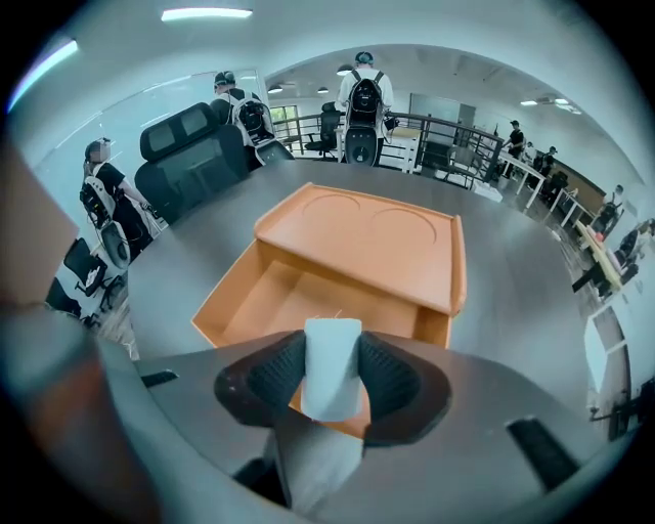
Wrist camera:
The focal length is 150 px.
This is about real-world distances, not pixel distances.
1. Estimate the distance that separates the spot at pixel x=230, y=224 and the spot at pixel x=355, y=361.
0.412 meters
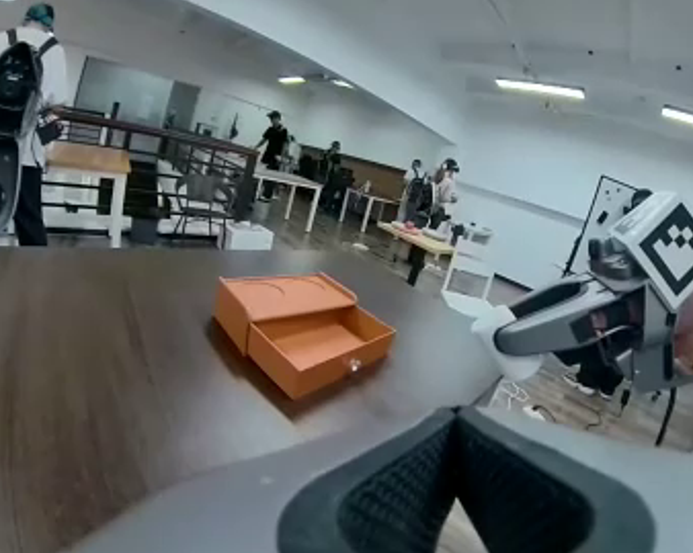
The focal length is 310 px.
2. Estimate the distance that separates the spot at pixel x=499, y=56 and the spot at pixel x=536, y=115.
1.271 meters
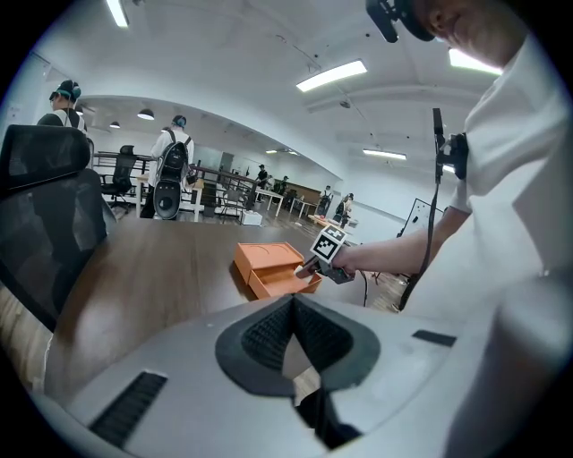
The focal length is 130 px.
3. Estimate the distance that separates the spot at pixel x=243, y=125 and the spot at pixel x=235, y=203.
1.921 meters
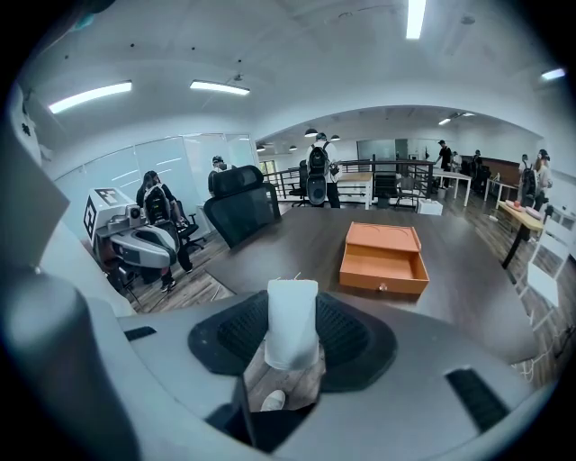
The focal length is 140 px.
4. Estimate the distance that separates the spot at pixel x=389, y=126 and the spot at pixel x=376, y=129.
0.513 meters
